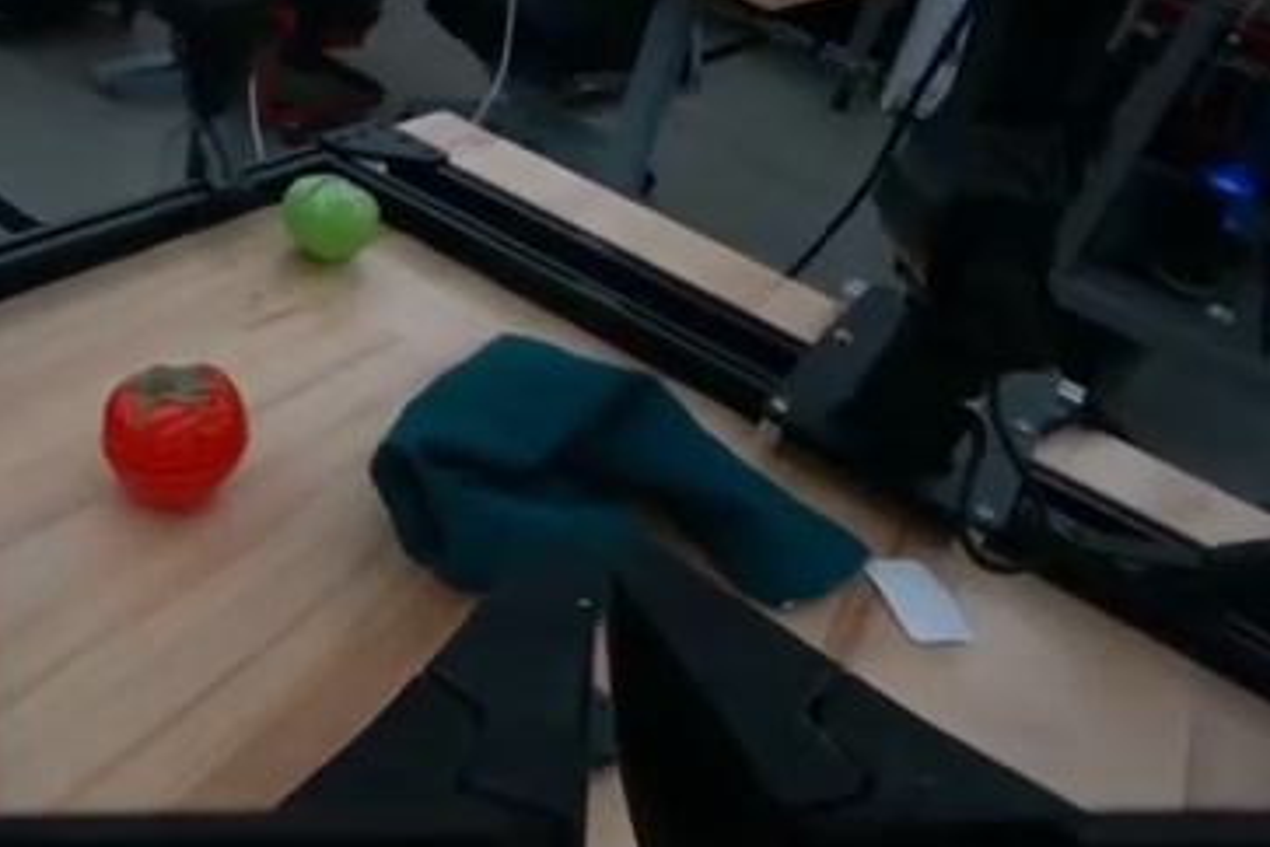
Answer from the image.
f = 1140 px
Toward which side of the image, left or right, must the red tomato seen at 176,421 move to be horizontally centred? right
Does the red tomato seen at 176,421 span more than 70mm in width? Return a boolean. false
